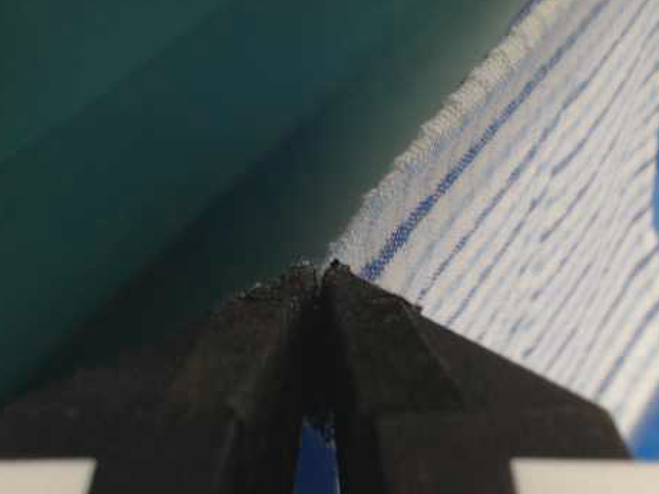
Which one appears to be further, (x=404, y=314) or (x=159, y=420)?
(x=404, y=314)

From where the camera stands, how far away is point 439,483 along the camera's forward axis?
0.262 feet

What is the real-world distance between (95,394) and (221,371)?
1.5cm

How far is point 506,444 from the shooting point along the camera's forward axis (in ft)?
0.284

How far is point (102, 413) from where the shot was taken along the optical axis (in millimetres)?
92

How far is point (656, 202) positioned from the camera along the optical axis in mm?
555

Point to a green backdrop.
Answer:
(82,95)

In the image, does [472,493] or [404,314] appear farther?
[404,314]

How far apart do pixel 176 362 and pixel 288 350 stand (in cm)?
2.5

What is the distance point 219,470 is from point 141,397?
0.018m

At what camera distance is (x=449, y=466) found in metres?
0.083

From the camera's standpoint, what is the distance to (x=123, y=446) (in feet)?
0.281

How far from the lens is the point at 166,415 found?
0.090 m

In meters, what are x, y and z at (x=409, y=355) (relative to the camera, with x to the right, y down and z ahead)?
(0.010, 0.014, 0.114)

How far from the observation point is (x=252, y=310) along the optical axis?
13.2 centimetres

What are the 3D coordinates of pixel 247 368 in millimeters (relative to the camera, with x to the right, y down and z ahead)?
(-10, 14, 107)

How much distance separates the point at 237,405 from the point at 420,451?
20mm

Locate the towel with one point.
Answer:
[553, 195]
